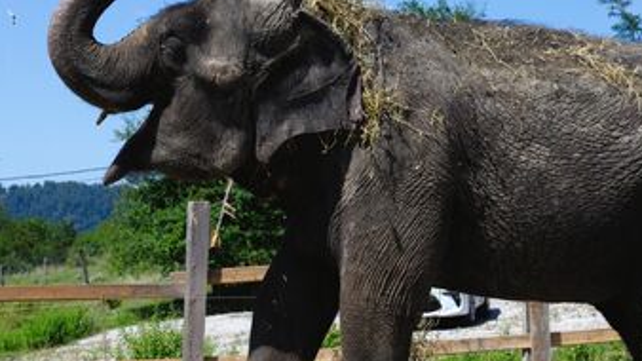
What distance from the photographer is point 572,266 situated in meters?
6.36

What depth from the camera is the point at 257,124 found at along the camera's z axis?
19.4ft

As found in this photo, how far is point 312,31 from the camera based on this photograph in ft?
19.6

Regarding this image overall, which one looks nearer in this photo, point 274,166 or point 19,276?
point 274,166

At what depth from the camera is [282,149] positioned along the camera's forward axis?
5895 mm

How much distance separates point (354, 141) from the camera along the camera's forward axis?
5868mm

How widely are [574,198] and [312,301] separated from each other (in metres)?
1.52

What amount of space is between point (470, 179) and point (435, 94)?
48 centimetres

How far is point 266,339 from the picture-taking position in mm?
6475

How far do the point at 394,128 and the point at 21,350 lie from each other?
58.8ft

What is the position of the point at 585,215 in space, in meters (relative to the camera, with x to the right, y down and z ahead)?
(1.40, 0.19, 6.21)

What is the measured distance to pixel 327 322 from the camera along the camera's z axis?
21.5 feet

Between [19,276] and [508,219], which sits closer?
[508,219]

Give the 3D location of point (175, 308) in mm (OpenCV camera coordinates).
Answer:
(-3078, 2721, 25302)

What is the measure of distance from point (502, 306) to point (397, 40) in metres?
17.0

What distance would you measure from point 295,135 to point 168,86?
711 millimetres

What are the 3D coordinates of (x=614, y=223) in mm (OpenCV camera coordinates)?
(1566, 228, 6272)

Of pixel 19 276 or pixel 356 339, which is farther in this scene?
pixel 19 276

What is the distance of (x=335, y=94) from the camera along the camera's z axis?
5.87 metres

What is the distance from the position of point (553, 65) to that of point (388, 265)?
4.98 ft

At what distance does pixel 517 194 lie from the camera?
612 cm
